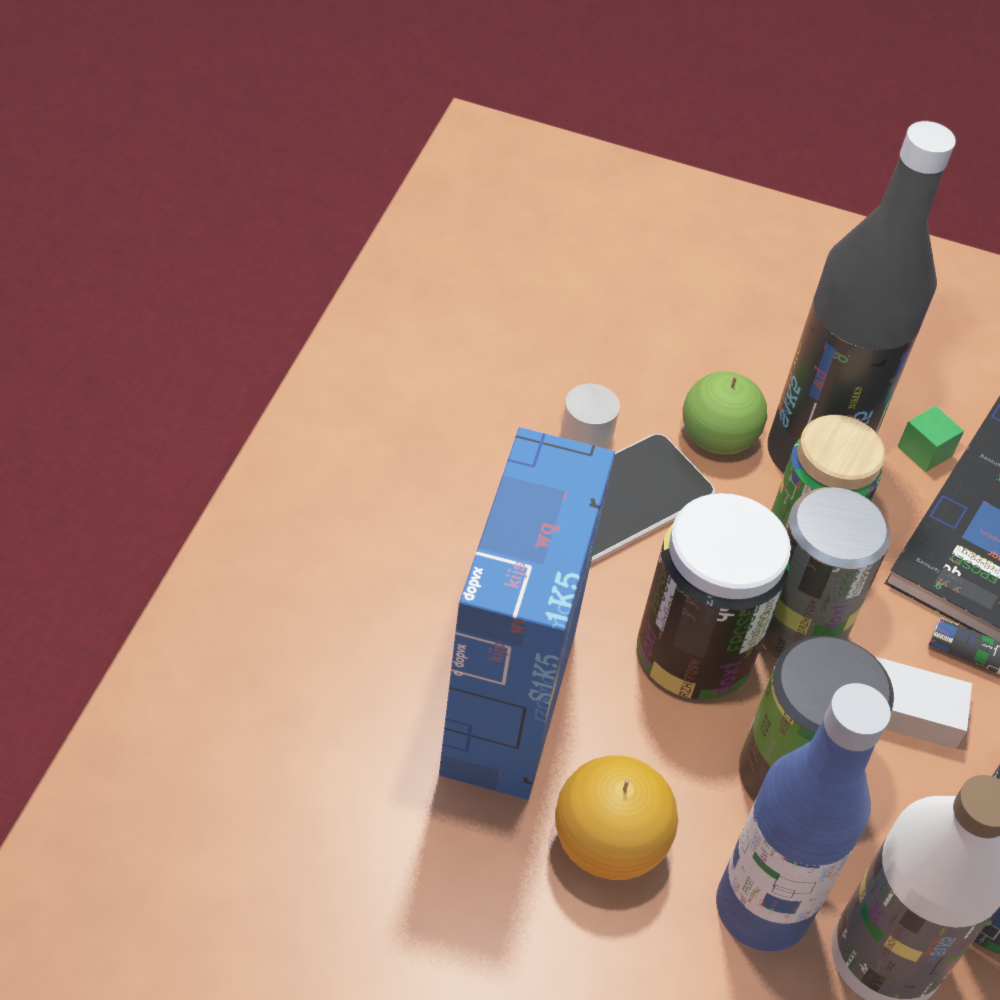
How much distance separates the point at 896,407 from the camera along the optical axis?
1279 millimetres

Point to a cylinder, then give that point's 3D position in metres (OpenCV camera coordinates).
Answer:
[590, 415], at (0.067, -0.063, 1.199)

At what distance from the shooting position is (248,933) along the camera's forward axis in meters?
0.960

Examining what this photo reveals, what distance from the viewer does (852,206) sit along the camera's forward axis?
104.20 inches

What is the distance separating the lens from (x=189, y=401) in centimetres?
225.6

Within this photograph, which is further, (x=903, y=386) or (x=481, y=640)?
(x=903, y=386)

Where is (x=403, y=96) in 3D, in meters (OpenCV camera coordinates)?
(-0.162, -0.679, 2.724)

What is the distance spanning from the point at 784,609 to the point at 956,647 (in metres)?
0.136

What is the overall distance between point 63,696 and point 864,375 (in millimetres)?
1176

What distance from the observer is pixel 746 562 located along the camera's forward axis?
39.44 inches

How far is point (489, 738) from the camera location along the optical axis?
98.7 cm

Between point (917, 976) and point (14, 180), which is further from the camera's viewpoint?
point (14, 180)

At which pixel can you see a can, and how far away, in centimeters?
(827, 566), 102.4 centimeters

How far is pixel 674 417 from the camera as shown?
1.251m

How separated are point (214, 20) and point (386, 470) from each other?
185.6cm

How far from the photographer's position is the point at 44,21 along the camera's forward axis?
9.078 ft

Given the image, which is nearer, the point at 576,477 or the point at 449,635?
the point at 576,477

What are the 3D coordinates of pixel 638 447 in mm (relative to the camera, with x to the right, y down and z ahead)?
(104, -39, 1217)

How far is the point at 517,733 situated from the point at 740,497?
211 mm
